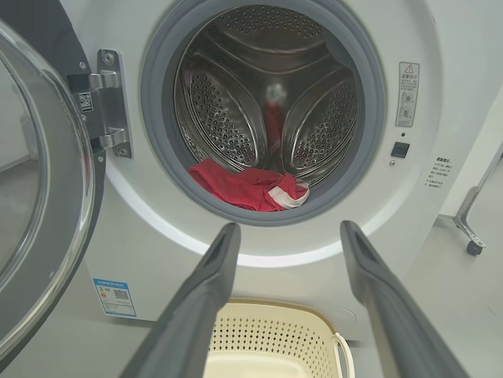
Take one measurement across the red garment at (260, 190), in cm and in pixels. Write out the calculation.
True size ≈ 17.8 cm
Edges: (191, 176), (305, 199)
Size in pixels = sqrt((305 - 191)^2 + (199 - 176)^2) = 116 px
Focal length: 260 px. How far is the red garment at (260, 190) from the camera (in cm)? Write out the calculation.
Depth = focal length * true size / size in pixels = 260 * 17.8 / 116 = 39.9 cm
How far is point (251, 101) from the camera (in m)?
0.618
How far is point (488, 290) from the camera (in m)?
0.827
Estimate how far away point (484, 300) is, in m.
0.789
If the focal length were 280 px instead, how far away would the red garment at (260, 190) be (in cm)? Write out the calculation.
Depth = focal length * true size / size in pixels = 280 * 17.8 / 116 = 43.0 cm
